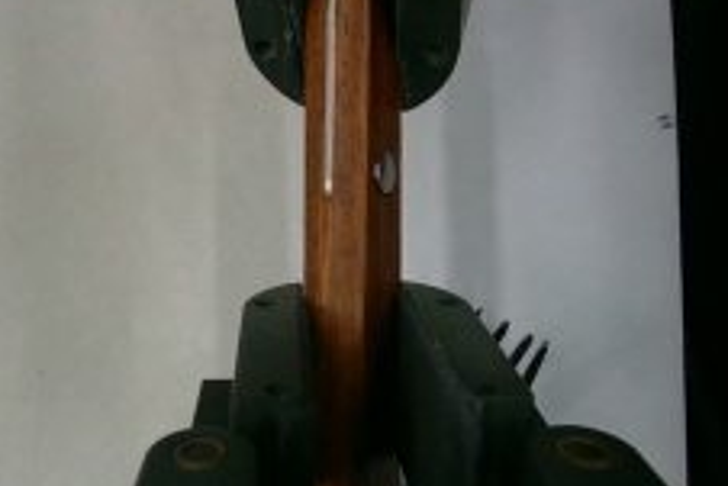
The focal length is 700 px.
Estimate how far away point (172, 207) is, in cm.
16.3
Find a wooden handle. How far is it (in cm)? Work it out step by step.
Pixel: (352, 252)
Edge pixels: (307, 261), (397, 259)
Apparent span = √((397 - 307)² + (261 - 259)²) = 90 px
True span ≈ 1.2 cm
Depth = focal length · true span / apparent span = 700 · 1.2 / 90 = 9.3 cm
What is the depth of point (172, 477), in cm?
6.2
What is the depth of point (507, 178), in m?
0.147
